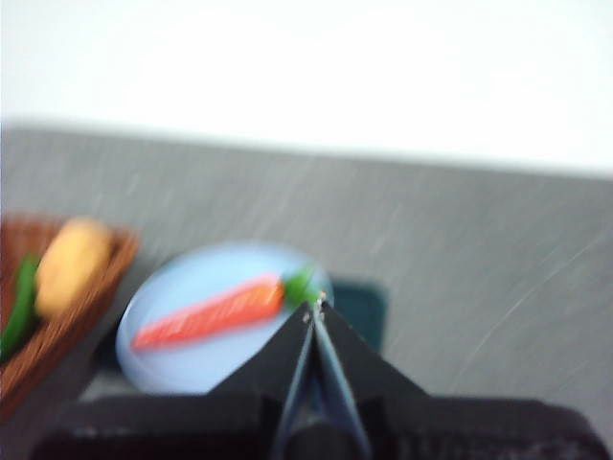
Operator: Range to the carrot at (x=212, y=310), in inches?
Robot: approximately 16.5 inches
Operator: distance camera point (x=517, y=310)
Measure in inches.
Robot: approximately 18.5 inches
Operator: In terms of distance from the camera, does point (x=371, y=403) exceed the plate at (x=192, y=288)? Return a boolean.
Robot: false
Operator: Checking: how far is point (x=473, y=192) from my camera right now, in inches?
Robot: approximately 27.5 inches
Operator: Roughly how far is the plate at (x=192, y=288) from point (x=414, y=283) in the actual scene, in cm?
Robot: approximately 25.5 centimeters
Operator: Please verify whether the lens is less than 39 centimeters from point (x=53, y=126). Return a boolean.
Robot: false
